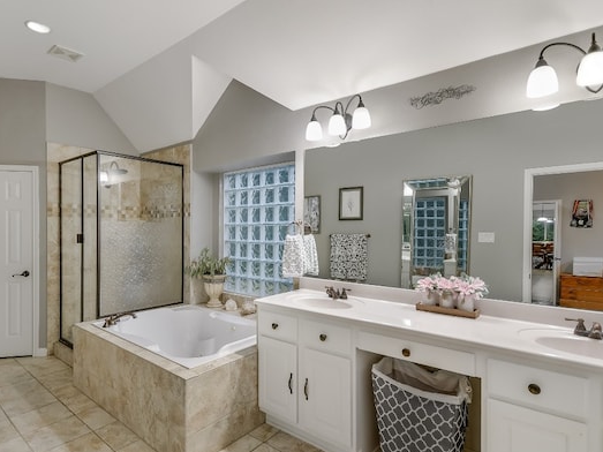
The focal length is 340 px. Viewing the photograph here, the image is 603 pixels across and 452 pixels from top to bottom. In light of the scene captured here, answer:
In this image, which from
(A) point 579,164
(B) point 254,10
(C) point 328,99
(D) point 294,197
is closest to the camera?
(A) point 579,164

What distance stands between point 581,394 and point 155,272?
343cm

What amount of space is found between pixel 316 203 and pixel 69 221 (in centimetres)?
262

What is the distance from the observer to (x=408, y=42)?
76.3 inches

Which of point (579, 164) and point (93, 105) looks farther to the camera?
point (93, 105)

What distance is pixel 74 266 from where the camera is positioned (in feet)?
11.0

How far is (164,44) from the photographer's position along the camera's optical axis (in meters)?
2.61

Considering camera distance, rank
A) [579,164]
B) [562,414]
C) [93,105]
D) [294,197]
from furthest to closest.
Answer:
[93,105], [294,197], [579,164], [562,414]

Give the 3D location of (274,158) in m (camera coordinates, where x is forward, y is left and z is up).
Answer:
(3.05, 0.24, 0.61)

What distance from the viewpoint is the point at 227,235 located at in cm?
376

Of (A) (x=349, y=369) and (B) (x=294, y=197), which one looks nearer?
(A) (x=349, y=369)

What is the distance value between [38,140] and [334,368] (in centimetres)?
362

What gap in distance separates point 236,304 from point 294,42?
2429 millimetres

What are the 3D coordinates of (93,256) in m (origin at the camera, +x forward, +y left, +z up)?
(3.17, 1.99, -0.29)

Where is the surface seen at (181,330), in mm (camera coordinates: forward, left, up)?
(3210, 1155, -1002)

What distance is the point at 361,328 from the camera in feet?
5.90

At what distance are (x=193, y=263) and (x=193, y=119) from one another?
1482 millimetres

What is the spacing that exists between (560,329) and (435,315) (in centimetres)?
55

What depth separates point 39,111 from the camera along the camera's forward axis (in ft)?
10.9

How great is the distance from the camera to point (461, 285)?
1911mm

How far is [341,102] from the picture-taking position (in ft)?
8.26

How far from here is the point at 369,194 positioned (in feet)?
7.90
